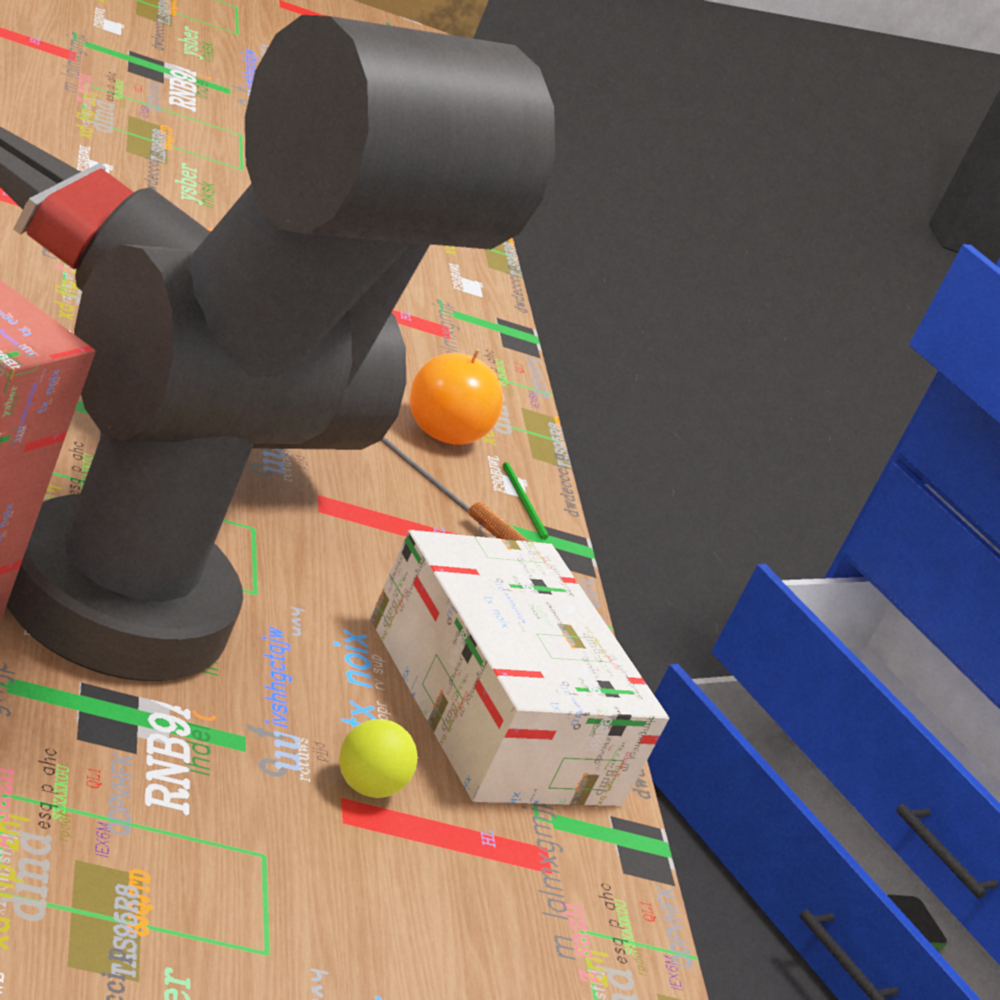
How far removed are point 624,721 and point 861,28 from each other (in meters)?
4.581

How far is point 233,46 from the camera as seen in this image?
6.696ft

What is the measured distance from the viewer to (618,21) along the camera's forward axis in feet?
15.879

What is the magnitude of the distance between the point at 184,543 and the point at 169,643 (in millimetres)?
52

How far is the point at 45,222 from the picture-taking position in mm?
1370

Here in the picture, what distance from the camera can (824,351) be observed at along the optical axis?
3726mm

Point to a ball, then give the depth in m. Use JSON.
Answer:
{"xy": [378, 758], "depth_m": 1.179}

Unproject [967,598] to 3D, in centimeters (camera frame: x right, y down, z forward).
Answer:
(47.1, 9.9, 236.7)

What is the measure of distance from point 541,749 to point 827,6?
449.3 centimetres

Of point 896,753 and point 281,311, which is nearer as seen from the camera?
point 281,311

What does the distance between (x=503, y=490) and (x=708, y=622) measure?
4.324ft

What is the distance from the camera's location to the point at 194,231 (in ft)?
4.539

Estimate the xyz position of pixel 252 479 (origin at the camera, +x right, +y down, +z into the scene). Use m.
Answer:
(-0.151, -0.012, 1.428)

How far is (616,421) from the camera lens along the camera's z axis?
3205 mm

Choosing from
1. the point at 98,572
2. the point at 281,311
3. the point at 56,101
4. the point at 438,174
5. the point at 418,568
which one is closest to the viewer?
the point at 438,174

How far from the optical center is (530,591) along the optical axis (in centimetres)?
131.1

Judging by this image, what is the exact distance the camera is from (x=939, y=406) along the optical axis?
2.393 metres

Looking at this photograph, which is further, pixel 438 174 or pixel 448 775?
pixel 448 775
